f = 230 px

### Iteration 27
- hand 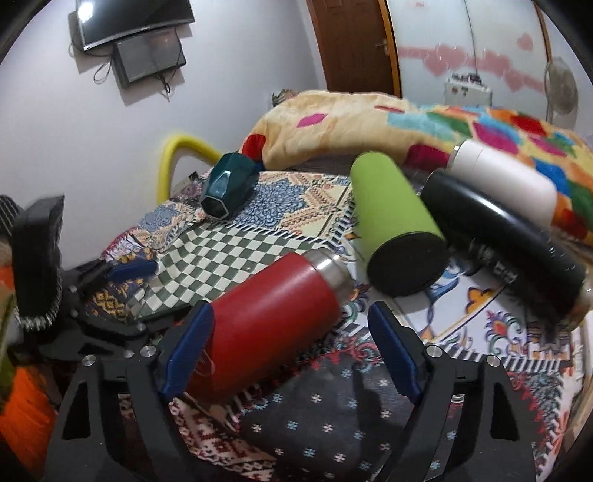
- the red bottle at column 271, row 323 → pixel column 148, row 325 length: 89 millimeters.
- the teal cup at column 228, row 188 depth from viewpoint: 290 millimeters.
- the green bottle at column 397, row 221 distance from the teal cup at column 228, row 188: 221 millimeters.
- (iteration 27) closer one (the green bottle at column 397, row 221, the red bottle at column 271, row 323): The red bottle.

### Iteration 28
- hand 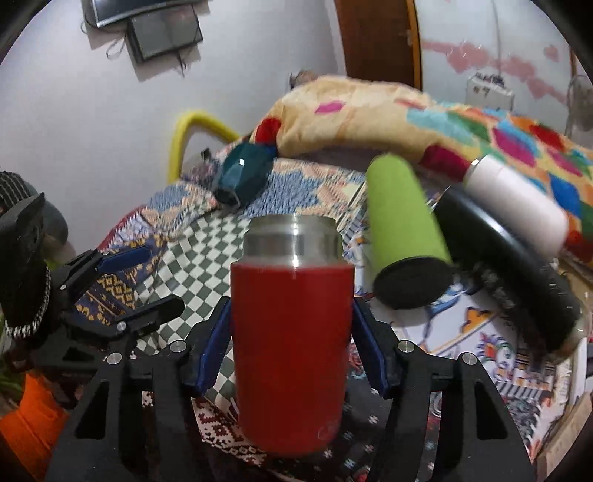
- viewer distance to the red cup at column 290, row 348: 86 millimeters.
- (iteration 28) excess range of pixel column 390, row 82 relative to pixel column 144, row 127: 994 millimeters.
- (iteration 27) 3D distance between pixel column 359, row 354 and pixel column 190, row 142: 1397 millimeters.
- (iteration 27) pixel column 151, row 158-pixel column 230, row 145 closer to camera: Pixel column 151, row 158.
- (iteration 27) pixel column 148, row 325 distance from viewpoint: 130 millimeters.
